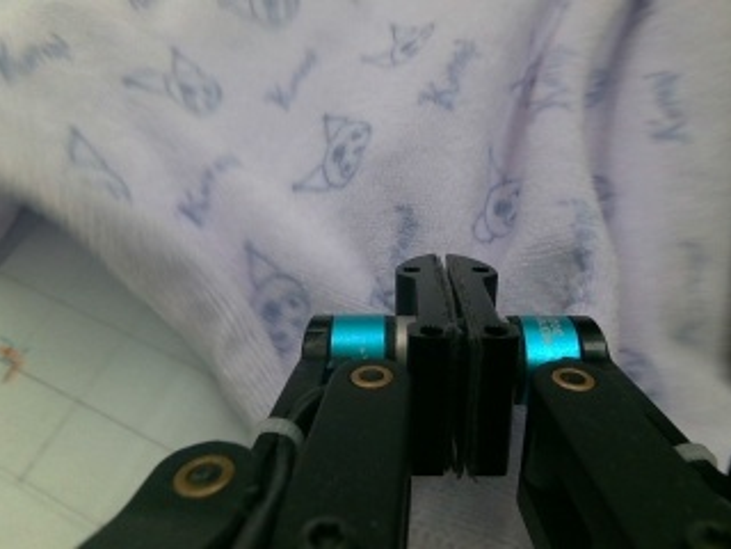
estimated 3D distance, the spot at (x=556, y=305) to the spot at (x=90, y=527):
4.8 inches
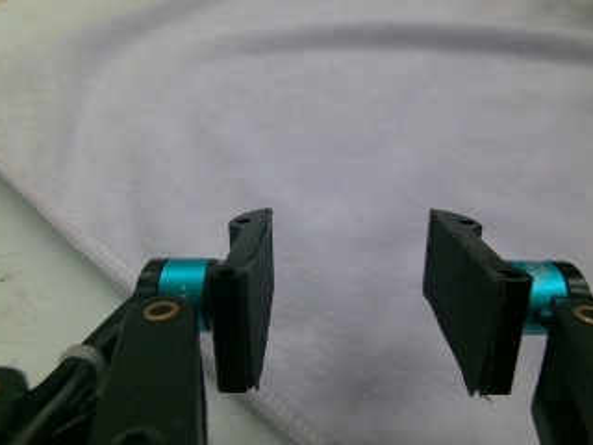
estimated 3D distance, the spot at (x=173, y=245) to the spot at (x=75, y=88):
5.0 inches
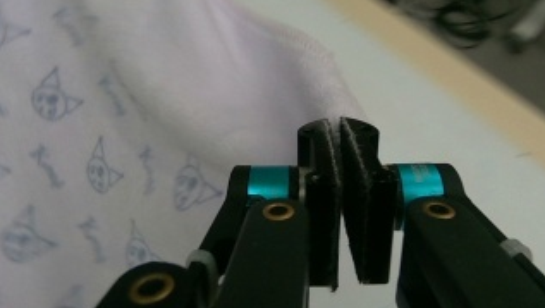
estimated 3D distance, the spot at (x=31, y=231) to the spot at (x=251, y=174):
7.6 inches
